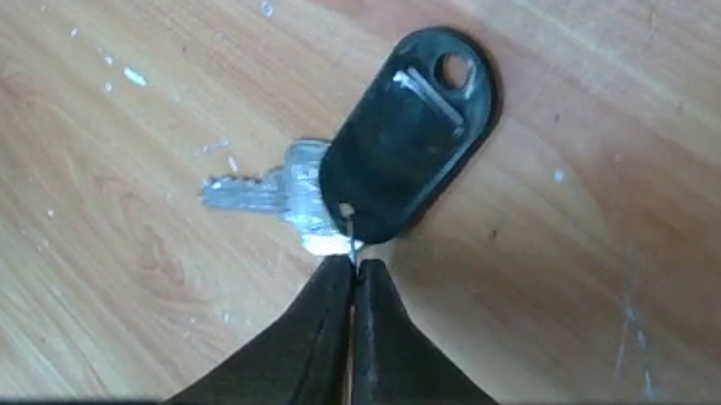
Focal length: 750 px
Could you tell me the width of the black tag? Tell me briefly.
2.3 cm, roughly.
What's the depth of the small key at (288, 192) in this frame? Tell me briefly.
16.2 cm from the camera.
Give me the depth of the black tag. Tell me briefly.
Somewhere near 12.9 cm.
